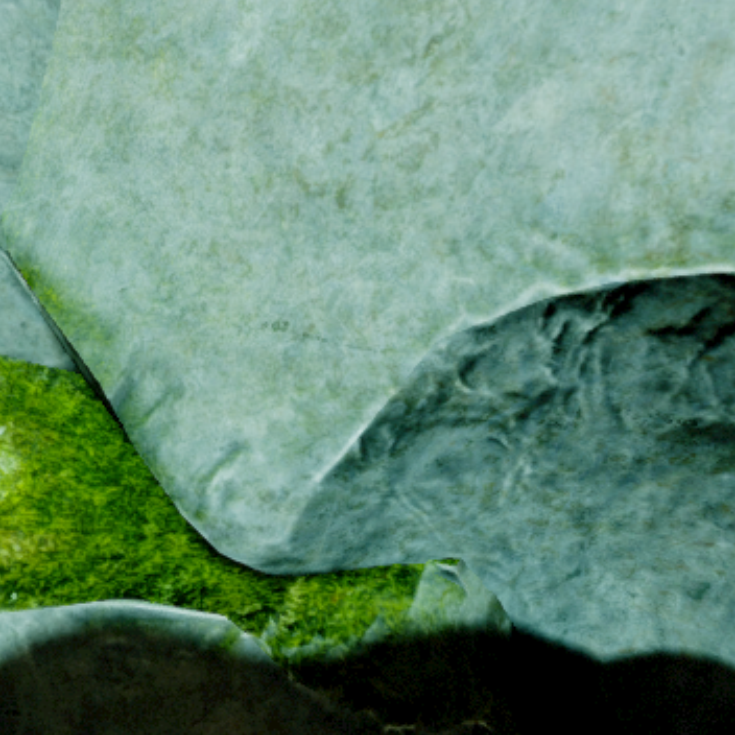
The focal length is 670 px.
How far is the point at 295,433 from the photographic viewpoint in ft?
3.76

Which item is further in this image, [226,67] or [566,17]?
[226,67]

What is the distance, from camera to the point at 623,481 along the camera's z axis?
1.28 m

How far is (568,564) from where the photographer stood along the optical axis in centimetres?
143

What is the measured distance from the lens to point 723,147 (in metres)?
0.89

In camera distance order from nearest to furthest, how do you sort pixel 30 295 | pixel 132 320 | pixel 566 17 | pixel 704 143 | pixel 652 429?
pixel 704 143 → pixel 566 17 → pixel 652 429 → pixel 132 320 → pixel 30 295

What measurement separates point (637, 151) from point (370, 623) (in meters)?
0.92

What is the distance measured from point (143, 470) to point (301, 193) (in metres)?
0.70

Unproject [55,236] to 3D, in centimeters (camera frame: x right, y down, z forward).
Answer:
(-61, -25, 134)

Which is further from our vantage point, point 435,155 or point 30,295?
point 30,295

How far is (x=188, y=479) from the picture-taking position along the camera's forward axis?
1.20 meters

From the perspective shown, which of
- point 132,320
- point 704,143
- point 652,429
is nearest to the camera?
point 704,143

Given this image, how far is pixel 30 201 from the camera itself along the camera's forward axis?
1383 millimetres

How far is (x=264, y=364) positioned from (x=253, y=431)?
0.12 metres

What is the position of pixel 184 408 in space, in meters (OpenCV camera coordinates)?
(-0.33, 0.08, 1.21)

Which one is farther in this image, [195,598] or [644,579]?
[644,579]

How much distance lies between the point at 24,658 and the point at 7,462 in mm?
377

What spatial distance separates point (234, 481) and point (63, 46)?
0.92 meters

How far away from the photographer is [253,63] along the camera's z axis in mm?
1175

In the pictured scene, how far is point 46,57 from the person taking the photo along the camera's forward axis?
1375 mm

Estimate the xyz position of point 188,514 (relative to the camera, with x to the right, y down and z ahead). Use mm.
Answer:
(-326, 273, 1218)

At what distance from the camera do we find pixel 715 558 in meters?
1.32

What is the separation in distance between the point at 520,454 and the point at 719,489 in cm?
37
